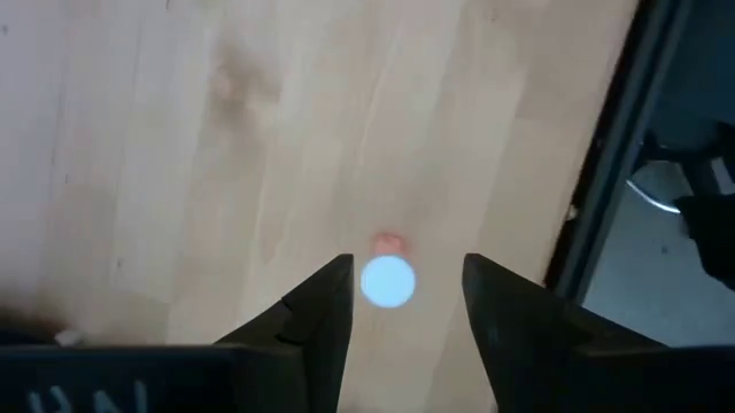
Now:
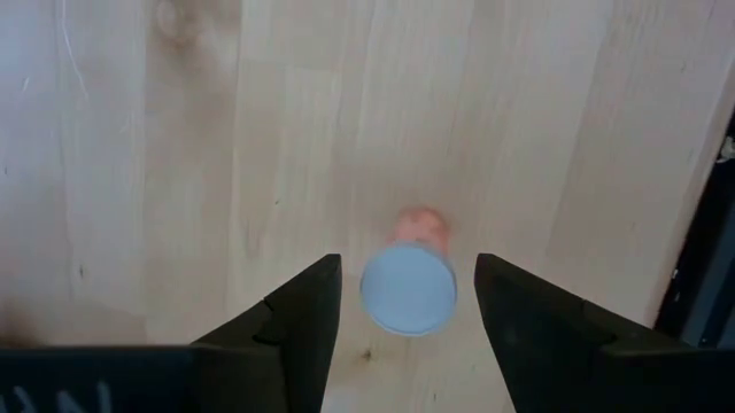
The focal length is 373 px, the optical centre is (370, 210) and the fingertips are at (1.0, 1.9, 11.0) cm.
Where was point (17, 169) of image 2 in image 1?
[78, 180]
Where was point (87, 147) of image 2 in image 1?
[144, 169]
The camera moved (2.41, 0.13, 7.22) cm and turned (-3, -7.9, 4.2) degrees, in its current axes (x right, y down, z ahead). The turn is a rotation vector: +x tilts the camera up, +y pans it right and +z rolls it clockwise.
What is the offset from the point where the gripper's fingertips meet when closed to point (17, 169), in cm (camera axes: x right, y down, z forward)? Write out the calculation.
Match in image 1: (78, 180)
Lens distortion: small
Without the rotation = (78, 180) rotated by (3, 7.9, -4.2) degrees = (150, 182)
Shift in x = 150 - 17 = 133 px
Pixels from centre = 150 - 370 = -220 px
Depth = (focal length * move right - pixels from centre * move ahead) / shift = (373 * 2.41 - (-220) * 7.22) / 133 = (898.93 - (-1588.4)) / 133 = 2487.33 / 133 = 18.7 cm
Right of the camera ~ -17.9 cm
Down from the camera ~ -2.1 cm
Offset = (right, down, depth) - fingertips = (-17.9, -2.1, 18.7) - (1.0, 1.9, 11.0) = (-18.9, -4.0, 7.7) cm
Would closing now pinch that exact spot? no
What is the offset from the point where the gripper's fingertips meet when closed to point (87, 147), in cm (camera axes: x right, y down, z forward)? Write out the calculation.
Match in image 1: (144, 169)
Lens distortion: small
Without the rotation = (144, 169) rotated by (3, 7.9, -4.2) degrees = (205, 166)
Shift in x = 205 - 87 = 118 px
Pixels from centre = 205 - 370 = -165 px
Depth = (focal length * move right - pixels from centre * move ahead) / shift = (373 * 2.41 - (-165) * 7.22) / 118 = (898.93 - (-1191.3)) / 118 = 2090.23 / 118 = 17.7 cm
Right of the camera ~ -13.6 cm
Down from the camera ~ -3.0 cm
Offset = (right, down, depth) - fingertips = (-13.6, -3.0, 17.7) - (1.0, 1.9, 11.0) = (-14.6, -4.9, 6.7) cm
Would closing now pinch that exact spot? no
